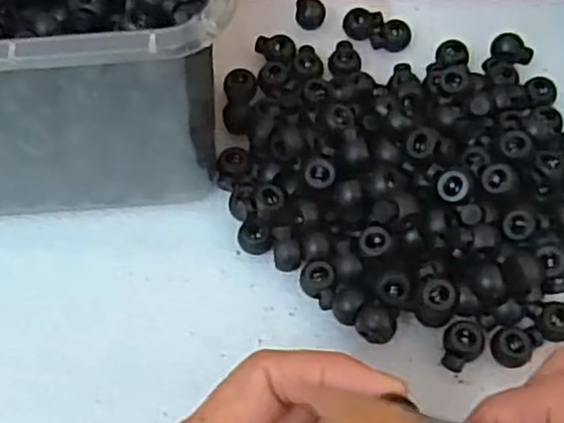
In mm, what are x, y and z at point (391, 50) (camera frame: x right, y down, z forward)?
(62, -91, 409)

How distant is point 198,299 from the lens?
339 mm

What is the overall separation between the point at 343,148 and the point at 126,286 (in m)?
0.12

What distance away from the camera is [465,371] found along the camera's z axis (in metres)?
0.32

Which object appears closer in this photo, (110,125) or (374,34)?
(110,125)

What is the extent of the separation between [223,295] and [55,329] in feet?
0.26

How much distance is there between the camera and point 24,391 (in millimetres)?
326

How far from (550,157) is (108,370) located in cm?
23.0

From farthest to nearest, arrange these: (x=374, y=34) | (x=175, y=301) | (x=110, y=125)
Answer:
(x=374, y=34)
(x=175, y=301)
(x=110, y=125)

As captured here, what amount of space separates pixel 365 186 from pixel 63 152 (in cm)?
13.5

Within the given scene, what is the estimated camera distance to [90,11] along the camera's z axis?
1.171 ft

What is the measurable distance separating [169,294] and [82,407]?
63 mm

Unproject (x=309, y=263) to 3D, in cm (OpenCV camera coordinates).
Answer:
(1.3, 2.4, 33.5)

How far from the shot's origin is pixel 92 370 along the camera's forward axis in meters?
0.33

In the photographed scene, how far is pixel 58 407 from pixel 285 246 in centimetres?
12.4

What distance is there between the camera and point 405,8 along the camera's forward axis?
0.42 meters

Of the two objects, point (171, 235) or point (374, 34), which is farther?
point (374, 34)

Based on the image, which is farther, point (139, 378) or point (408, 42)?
point (408, 42)

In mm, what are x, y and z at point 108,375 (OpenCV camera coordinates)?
(-78, 74, 327)

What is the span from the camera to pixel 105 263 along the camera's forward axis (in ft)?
1.15

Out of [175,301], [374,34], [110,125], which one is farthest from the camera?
[374,34]

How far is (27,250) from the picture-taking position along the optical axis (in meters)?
0.36

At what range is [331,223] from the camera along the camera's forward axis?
1.134 ft
